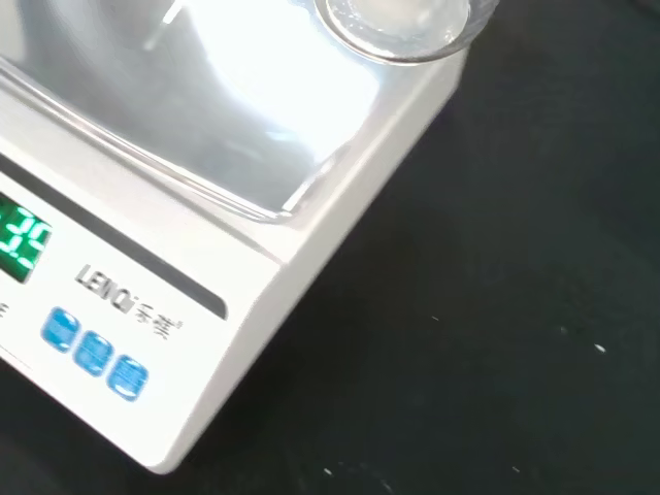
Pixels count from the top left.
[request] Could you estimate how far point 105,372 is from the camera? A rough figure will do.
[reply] Around 23 cm
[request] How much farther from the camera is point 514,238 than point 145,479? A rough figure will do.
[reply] Around 5 cm
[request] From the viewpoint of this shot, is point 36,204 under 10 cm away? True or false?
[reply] False
